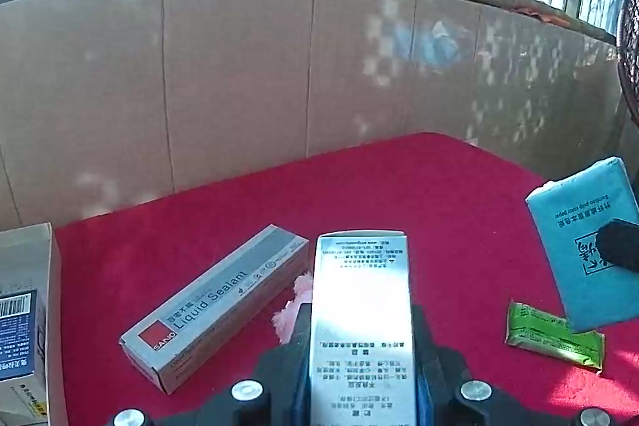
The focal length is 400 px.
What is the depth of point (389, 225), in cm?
42.1
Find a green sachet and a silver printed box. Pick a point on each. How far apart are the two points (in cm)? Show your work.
Green sachet: pixel (555, 342), depth ≈ 27.6 cm
Silver printed box: pixel (361, 354), depth ≈ 8.8 cm
Gap across the image ≈ 17.0 cm
Depth gap = 27.6 − 8.8 = 18.8 cm
Straight-line distance = √(gap across the image² + depth gap²) = √(17.0² + 18.8²) = 25.3 cm
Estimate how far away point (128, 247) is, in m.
0.342
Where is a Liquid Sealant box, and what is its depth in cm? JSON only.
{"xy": [210, 309], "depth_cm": 25.8}
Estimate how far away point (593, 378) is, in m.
0.256
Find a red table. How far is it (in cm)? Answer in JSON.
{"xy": [429, 193], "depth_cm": 49.3}
